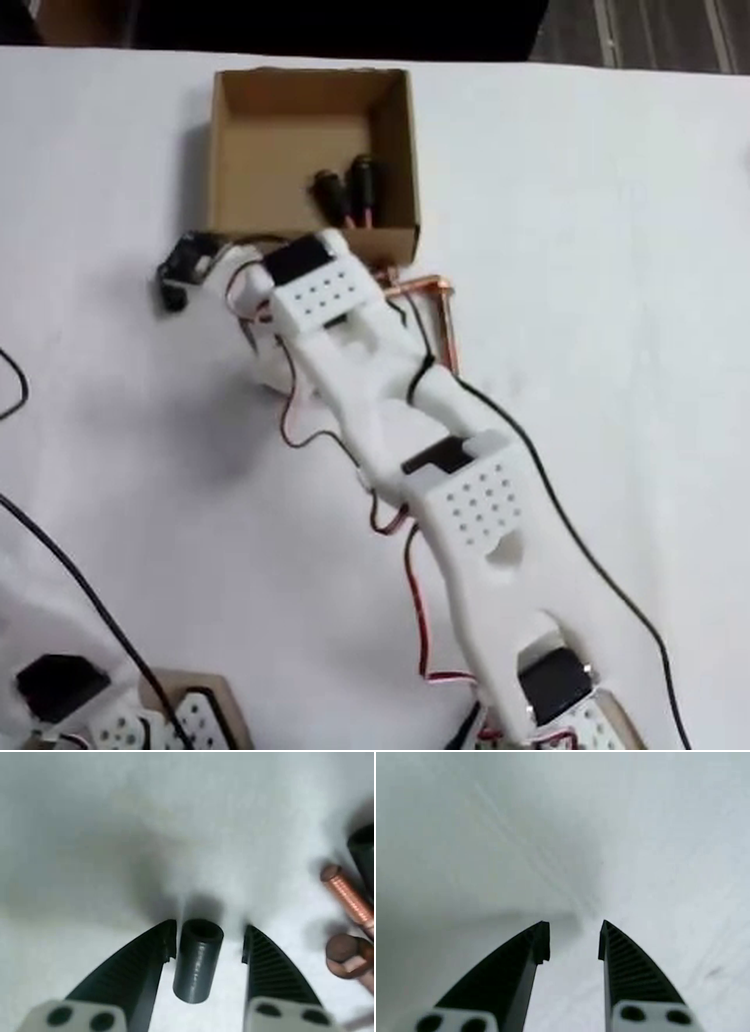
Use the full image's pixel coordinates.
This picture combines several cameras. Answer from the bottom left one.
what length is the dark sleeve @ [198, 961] 43mm
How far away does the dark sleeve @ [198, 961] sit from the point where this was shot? 122mm
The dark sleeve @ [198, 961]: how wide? 19mm
